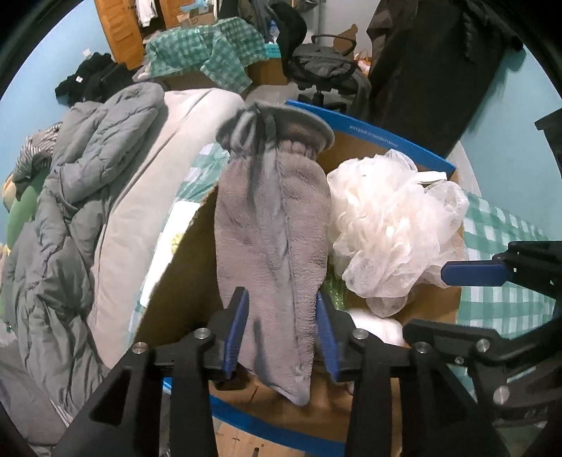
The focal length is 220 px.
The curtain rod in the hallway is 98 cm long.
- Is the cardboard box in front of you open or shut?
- The cardboard box is open at the top.
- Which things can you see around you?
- Cardboard box, grey cloth item, white mesh puff, office chair, grey puffy bedding, checked cloths, dark clothing
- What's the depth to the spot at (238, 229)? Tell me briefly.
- Roughly 14.2 centimeters.
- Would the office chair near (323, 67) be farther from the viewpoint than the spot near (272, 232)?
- Yes
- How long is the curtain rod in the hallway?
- 98 cm
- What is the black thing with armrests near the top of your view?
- An office chair
